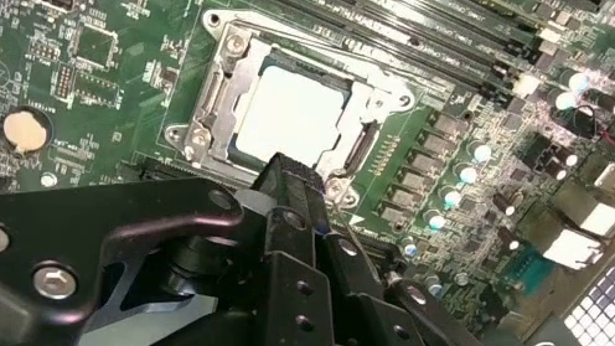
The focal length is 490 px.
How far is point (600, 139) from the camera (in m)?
0.237
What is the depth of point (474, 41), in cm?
21.6
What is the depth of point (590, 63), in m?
0.222
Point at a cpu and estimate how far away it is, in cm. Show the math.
Pixel: (288, 117)
Edge pixels: (241, 100), (335, 141)
Apparent size = √((335 - 241)² + (141 - 100)²) = 103 px
Actual size ≈ 4.8 cm
Distance from the camera = focal length · actual size / apparent size = 490 · 4.8 / 103 = 22.8 cm
